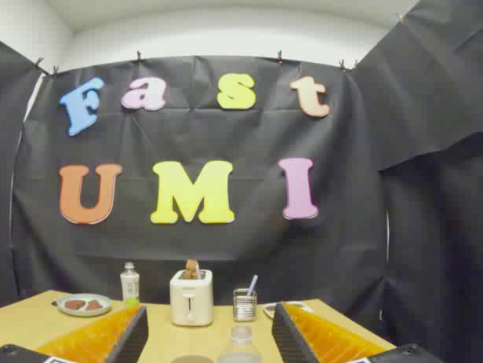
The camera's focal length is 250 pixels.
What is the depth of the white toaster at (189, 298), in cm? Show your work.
Real span ≈ 12.8 cm
Opposite edges: (170, 299), (213, 297)
Apparent span = √((213 - 170)² + (299 - 297)²) = 43 px
Depth = focal length × real span / apparent span = 250 × 12.8 / 43 = 74.4 cm
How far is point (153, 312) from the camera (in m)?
0.808
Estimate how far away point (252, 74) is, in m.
1.156
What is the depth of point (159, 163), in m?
1.079
